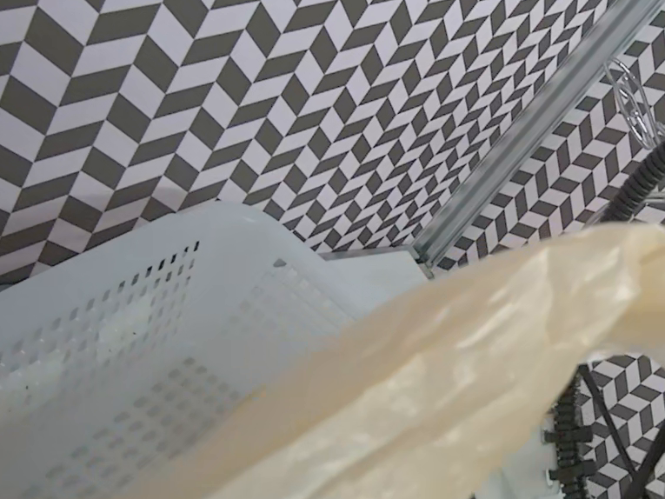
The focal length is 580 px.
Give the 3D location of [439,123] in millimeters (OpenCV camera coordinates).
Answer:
(111, -121, 605)

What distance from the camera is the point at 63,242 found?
48.1 cm

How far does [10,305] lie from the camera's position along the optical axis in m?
0.343

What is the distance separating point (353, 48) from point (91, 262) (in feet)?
0.711

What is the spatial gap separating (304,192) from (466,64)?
0.608 feet

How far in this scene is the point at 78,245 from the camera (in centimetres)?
49.1

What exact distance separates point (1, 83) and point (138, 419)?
0.209m

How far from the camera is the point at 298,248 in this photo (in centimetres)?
47.4

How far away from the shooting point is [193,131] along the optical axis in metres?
0.452

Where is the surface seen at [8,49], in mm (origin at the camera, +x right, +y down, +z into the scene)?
(-142, -87, 356)

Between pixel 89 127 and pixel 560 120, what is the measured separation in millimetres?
481

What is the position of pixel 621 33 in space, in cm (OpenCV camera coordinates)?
(31.6, -22.9, 59.8)

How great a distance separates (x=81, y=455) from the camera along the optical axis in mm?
431

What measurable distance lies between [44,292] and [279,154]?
207 mm

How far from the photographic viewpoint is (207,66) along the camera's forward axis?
0.412 m

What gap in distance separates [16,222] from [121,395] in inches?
4.61

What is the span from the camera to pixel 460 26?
49.4cm

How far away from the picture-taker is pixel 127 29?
14.69 inches
